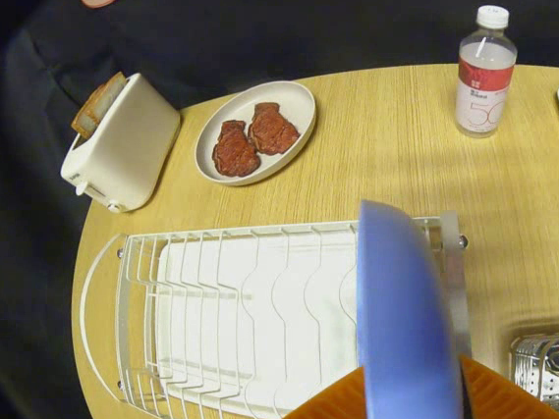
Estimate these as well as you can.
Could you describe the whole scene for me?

A light wooden table with a curved edge holds a white toaster with bread in it, a plate with two reddish-brown pieces of what looks like meat, and a clear bottle with a red and white label. A white wire dish rack sits in the foreground, with a blue object held above it by orange gripper fingers. A shiny metal container with holes is partly visible at the right edge, and the background is dark.

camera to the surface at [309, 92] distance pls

17.4 inches.

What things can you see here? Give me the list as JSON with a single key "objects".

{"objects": ["toaster", "bread", "plate", "two pieces of browned meat", "bottle", "dish rack", "blue object", "metal container with holes", "orange gripper fingers", "wooden table"]}

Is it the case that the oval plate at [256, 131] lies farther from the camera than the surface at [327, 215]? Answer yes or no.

Yes.

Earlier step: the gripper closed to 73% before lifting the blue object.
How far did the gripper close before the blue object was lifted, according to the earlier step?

73%

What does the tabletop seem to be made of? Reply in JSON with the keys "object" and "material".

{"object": "tabletop", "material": "wood or a wood-look laminate"}

